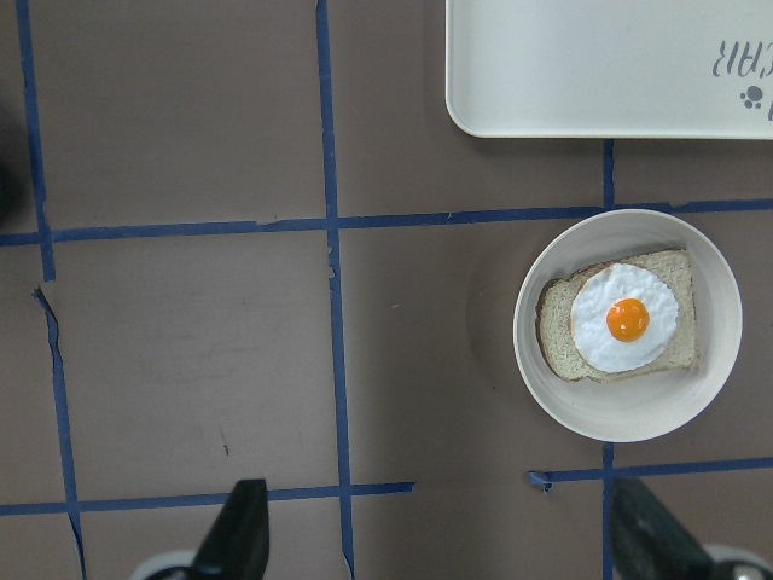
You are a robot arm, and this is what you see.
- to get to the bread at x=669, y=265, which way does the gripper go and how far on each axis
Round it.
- right 0.22 m, up 0.04 m, forward 0.32 m
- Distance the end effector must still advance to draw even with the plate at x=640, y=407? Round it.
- 0.33 m
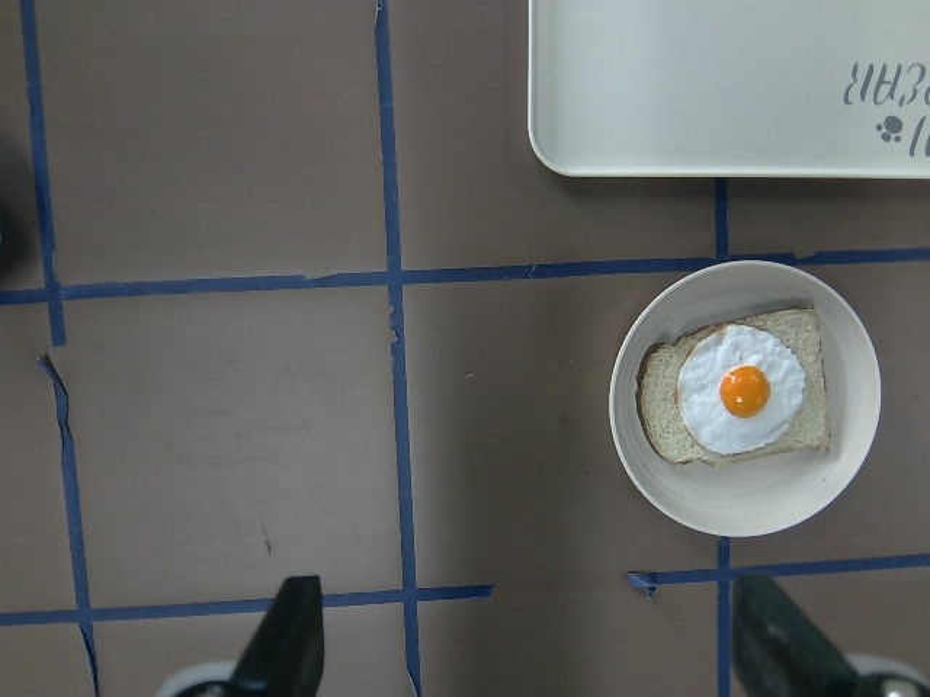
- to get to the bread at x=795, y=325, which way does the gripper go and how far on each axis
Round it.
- right 0.22 m, up 0.04 m, forward 0.33 m
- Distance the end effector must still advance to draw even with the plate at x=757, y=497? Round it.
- 0.34 m
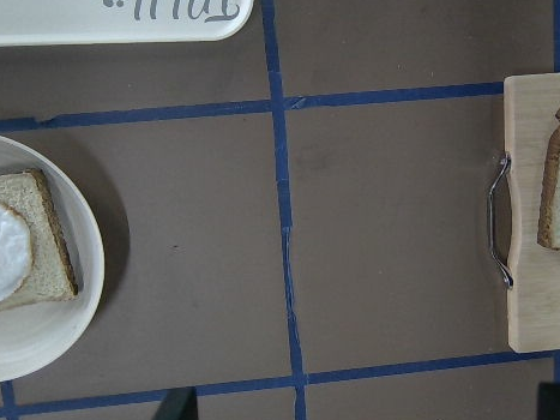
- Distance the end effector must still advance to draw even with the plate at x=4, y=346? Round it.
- 0.28 m
